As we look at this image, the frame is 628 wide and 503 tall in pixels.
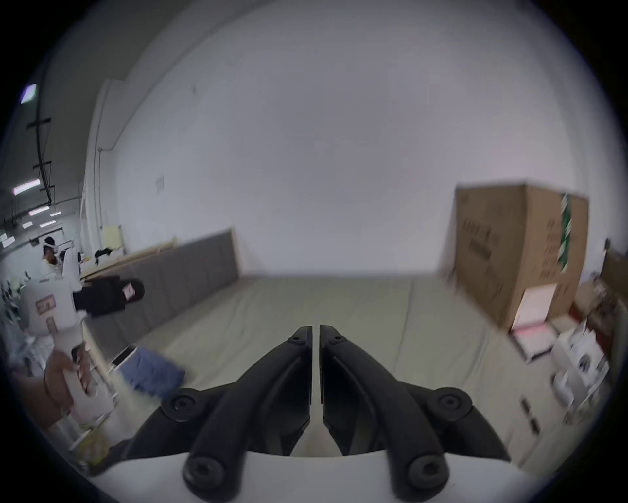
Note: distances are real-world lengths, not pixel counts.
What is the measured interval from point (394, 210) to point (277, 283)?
0.84m

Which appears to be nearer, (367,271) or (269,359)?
(269,359)

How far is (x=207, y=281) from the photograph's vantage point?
1.06 meters

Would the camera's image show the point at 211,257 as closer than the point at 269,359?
No

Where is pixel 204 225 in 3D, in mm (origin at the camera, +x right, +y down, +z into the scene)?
(-971, -231, 1455)

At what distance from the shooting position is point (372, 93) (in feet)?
2.61

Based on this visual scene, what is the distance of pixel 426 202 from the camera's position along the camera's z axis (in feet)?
2.98

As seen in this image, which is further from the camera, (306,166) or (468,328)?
(306,166)

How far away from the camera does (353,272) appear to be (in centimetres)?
115.5

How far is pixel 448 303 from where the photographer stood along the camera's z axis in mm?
651

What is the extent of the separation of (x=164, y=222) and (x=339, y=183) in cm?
199.4

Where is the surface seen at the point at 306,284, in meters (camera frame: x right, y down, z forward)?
(-0.041, 0.190, 1.086)

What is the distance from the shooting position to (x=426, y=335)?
513 mm

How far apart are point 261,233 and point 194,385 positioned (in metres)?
1.05

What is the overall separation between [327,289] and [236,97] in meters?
1.57

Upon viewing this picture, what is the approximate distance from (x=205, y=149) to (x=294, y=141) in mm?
850

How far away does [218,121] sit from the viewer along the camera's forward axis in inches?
45.21

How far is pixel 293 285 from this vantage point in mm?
1100

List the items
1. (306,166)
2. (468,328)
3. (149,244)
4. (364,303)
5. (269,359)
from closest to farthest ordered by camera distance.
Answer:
(269,359), (468,328), (364,303), (306,166), (149,244)

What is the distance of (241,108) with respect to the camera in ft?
3.49

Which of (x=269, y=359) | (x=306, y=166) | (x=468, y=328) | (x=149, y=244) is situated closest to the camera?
(x=269, y=359)

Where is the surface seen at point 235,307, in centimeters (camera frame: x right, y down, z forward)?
(-40.5, 28.8, 88.7)

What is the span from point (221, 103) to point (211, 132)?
0.27 metres
